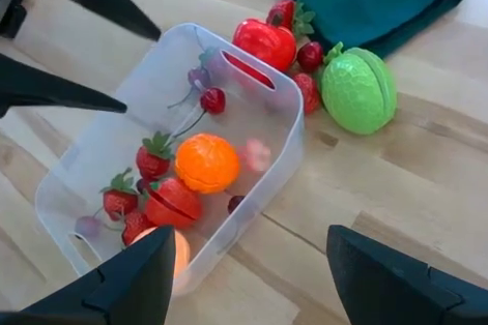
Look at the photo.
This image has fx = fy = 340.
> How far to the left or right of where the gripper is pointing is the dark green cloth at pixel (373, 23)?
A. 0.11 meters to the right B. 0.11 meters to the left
A
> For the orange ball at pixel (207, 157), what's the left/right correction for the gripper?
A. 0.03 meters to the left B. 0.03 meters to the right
A
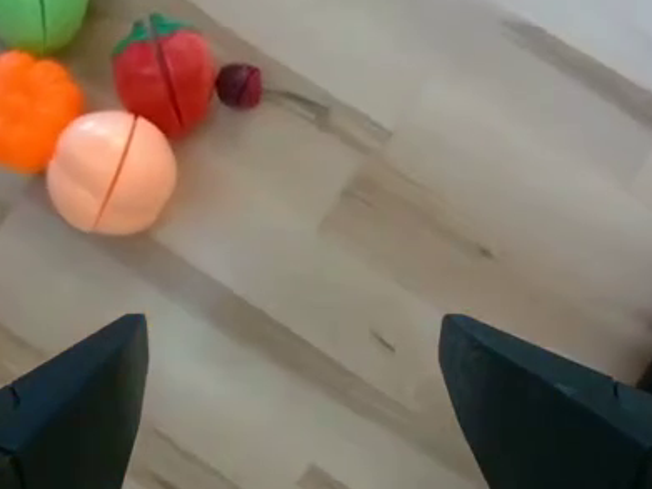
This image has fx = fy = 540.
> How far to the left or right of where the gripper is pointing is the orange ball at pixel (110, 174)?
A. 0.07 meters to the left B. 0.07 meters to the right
A
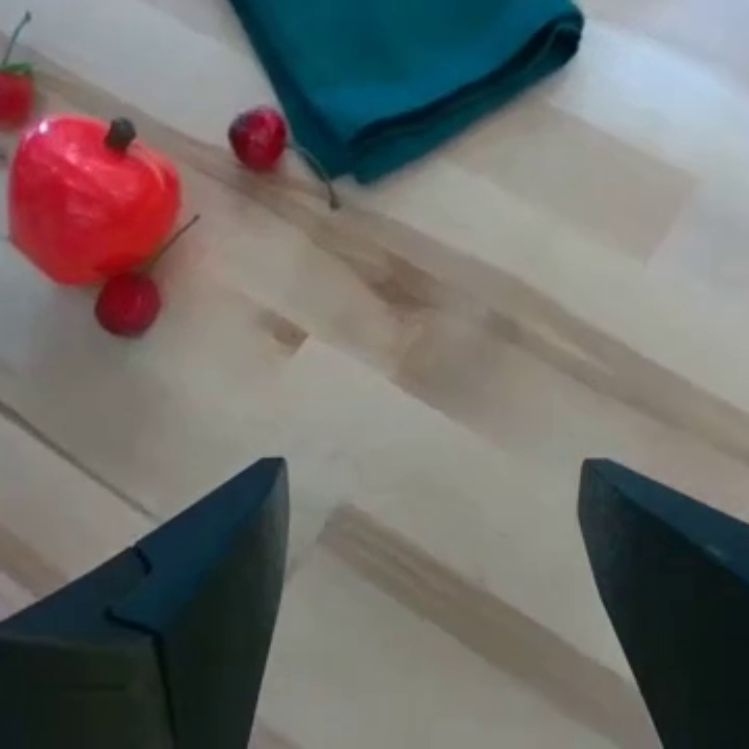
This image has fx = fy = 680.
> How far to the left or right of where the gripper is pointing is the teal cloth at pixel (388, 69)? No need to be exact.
0.01 meters to the left
